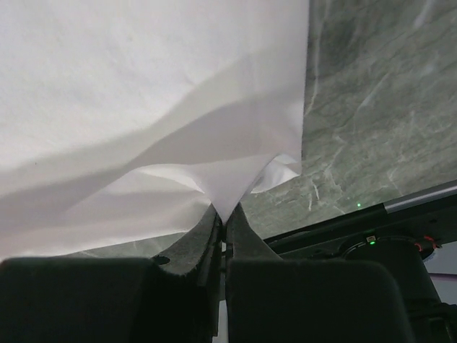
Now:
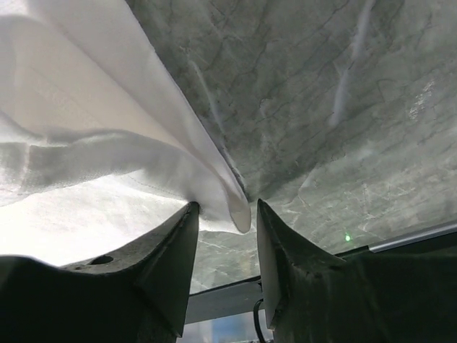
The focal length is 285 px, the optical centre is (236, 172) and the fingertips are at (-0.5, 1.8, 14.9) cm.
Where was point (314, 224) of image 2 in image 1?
[351, 161]
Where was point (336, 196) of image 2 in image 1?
[384, 124]
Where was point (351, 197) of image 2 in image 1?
[396, 127]
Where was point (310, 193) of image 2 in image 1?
[365, 115]
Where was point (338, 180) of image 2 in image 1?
[394, 101]
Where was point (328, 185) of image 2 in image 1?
[383, 107]
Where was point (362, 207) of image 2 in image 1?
[400, 144]
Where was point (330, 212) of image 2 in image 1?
[371, 146]
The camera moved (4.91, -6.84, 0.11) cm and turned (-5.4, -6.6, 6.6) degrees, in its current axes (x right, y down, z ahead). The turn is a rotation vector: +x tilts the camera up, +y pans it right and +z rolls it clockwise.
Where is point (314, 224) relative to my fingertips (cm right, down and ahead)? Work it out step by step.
Match in image 1: (351, 161)
Lens distortion: small
Without the rotation = (351, 161) rotated by (5.4, 6.6, -6.6) degrees = (389, 117)
Shift in y = 117 - 224 = -107 px
Pixels from centre = 117 - 172 = -55 px
Depth = (focal length * move down - pixels from centre * move ahead) / shift = (285 * (-6.84) - (-55) * 0.11) / (-107) = (-1949.4 - (-6.05)) / (-107) = -1943.35 / (-107) = 18.2 cm
Right of the camera = (x - centre x) * depth / focal length = (314 - 236) * 18.2 / 285 = 5.0 cm
Down from the camera = (y - centre y) * depth / focal length = (224 - 172) * 18.2 / 285 = 3.3 cm
Offset = (right, down, depth) - fingertips = (5.0, 3.3, 18.2) - (-0.5, 1.8, 14.9) = (5.5, 1.5, 3.3) cm
Between the fingers? no
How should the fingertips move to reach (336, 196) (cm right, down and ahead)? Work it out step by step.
Match in image 1: (384, 124)
Lens distortion: small
Without the rotation = (384, 124) rotated by (5.4, 6.6, -6.6) degrees = (424, 71)
Shift in y = 71 - 196 = -125 px
Pixels from centre = 71 - 172 = -101 px
Depth = (focal length * move down - pixels from centre * move ahead) / shift = (285 * (-6.84) - (-101) * 0.11) / (-125) = (-1949.4 - (-11.11)) / (-125) = -1938.29 / (-125) = 15.5 cm
Right of the camera = (x - centre x) * depth / focal length = (336 - 236) * 15.5 / 285 = 5.4 cm
Down from the camera = (y - centre y) * depth / focal length = (196 - 172) * 15.5 / 285 = 1.3 cm
Offset = (right, down, depth) - fingertips = (5.4, 1.3, 15.5) - (-0.5, 1.8, 14.9) = (5.9, -0.5, 0.6) cm
Between the fingers? no
